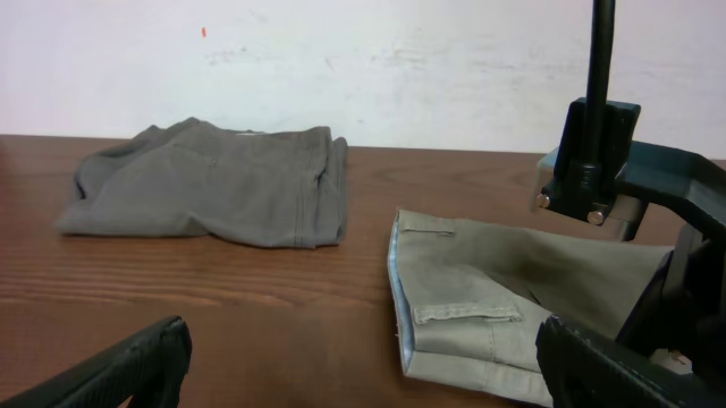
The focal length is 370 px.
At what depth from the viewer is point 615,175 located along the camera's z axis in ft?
0.450

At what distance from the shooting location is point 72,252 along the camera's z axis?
1.167 ft

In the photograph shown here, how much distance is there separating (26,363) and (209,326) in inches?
4.72

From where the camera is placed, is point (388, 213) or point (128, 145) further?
point (128, 145)

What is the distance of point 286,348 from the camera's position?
0.920 ft

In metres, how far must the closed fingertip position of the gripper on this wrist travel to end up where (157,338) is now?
0.047

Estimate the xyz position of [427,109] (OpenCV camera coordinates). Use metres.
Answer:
(0.096, -0.149, 0.578)

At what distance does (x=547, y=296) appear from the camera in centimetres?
31.3

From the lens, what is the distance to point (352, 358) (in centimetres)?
27.7

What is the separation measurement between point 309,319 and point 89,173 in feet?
1.051

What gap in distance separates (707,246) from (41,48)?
0.733m

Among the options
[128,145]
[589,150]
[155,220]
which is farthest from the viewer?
[128,145]

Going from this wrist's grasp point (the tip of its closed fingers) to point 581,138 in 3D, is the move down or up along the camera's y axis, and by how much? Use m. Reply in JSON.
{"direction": "up", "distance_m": 0.059}

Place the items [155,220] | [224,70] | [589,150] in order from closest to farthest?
1. [589,150]
2. [155,220]
3. [224,70]

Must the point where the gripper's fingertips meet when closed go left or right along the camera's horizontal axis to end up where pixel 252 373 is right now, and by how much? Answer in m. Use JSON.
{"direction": "left", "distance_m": 0.080}

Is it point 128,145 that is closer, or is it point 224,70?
point 128,145

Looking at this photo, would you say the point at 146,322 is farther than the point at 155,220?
No

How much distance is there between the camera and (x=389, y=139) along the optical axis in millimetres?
604

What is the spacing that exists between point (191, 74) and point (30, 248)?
0.306 meters

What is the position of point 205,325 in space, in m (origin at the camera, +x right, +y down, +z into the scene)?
(-0.128, 0.098, 0.294)

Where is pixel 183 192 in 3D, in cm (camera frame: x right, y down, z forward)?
(-19.8, -1.3, 39.7)

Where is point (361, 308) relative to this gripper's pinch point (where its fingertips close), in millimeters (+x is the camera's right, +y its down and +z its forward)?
(-3, 57, 224)

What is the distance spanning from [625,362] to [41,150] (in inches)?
27.99

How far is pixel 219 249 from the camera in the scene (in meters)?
0.372

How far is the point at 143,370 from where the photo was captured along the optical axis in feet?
0.247

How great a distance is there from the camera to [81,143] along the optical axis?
1.838ft

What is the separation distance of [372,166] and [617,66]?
0.402 m
